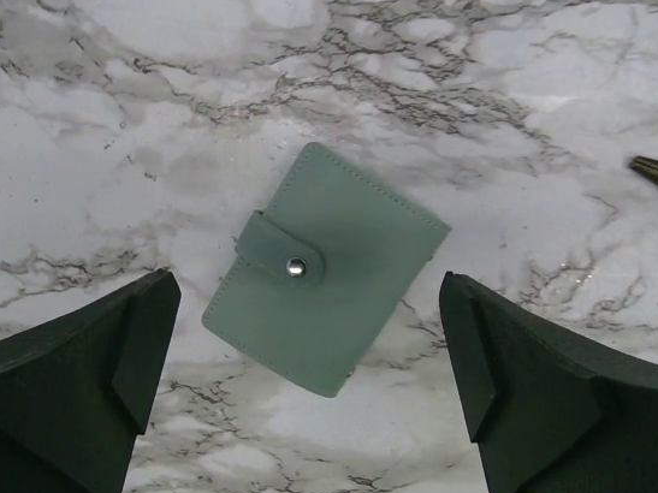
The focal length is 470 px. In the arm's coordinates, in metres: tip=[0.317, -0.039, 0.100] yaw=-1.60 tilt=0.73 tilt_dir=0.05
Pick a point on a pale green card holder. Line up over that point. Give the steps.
Pale green card holder: pixel (357, 238)
Going straight down, the gripper lands at: (325, 245)
Error right in the picture ≈ 0.015 m
Error up in the picture ≈ 0.003 m
Picture right, in the arm's axes = (cos(yaw), sin(yaw)) = (cos(-1.60), sin(-1.60)) = (-0.029, -1.000)
Picture up, in the arm's axes = (-sin(yaw), cos(yaw)) = (1.000, -0.029)
Move = error right × picture right + error up × picture up = 0.015 × (-0.029, -1.000) + 0.003 × (1.000, -0.029) = (0.003, -0.015) m
Target = tip + move = (0.317, -0.039) + (0.003, -0.015) = (0.320, -0.054) m
Distance to move = √(0.003² + (-0.015)²) = 0.015 m
Lined up to begin with (within 0.02 m)? 0.015 < 0.02, so yes
